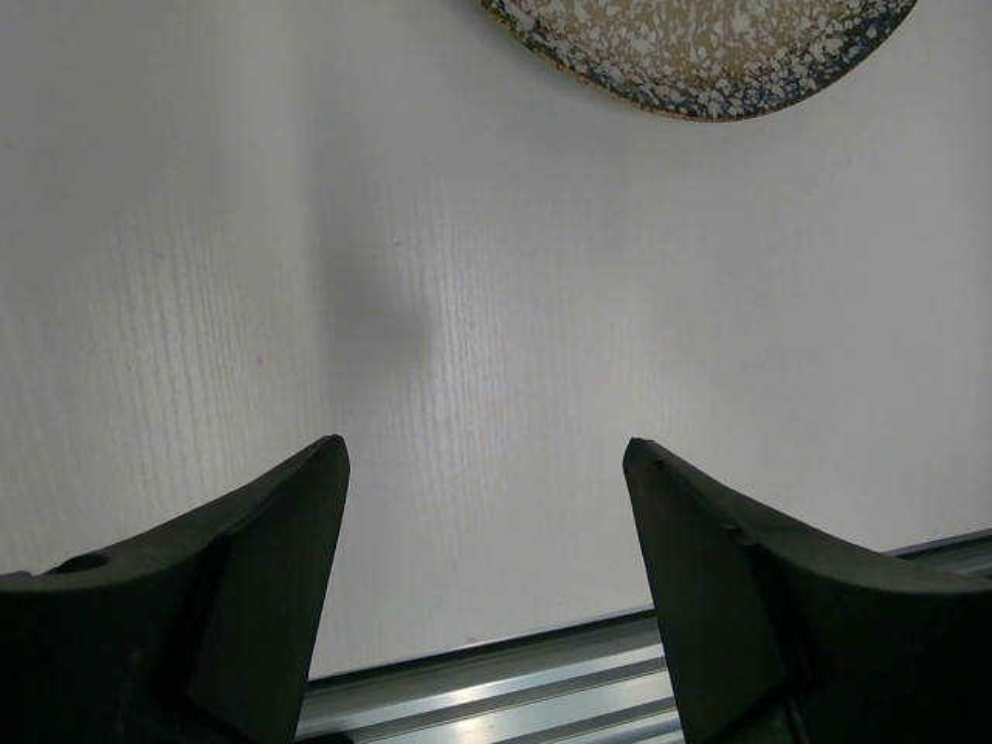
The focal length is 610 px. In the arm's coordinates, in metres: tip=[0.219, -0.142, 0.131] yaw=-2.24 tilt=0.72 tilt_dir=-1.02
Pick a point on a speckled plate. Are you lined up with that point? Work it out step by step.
Speckled plate: pixel (707, 61)
Where the gripper would land, going straight down: (413, 368)
Offset right in the picture ≈ 0.128 m
Offset up in the picture ≈ 0.133 m
Picture right, in the arm's axes = (cos(yaw), sin(yaw)) = (cos(-2.24), sin(-2.24)) = (-0.620, -0.784)
Picture up, in the arm's axes = (-sin(yaw), cos(yaw)) = (0.784, -0.620)
Move = offset right × picture right + offset up × picture up = 0.128 × (-0.620, -0.784) + 0.133 × (0.784, -0.620) = (0.025, -0.183) m
Goal = tip + move = (0.219, -0.142) + (0.025, -0.183) = (0.244, -0.325) m
Length of the move = √(0.025² + (-0.183)²) = 0.185 m
Lined up (within 0.02 m)? 0.185 ≥ 0.02, so no
